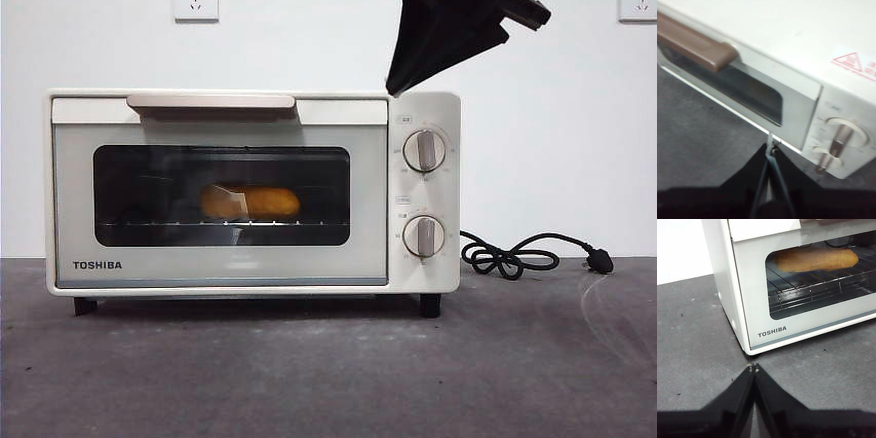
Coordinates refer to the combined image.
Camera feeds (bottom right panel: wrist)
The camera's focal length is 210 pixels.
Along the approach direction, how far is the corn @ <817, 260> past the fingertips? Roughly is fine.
22 cm.
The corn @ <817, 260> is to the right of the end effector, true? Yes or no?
Yes.
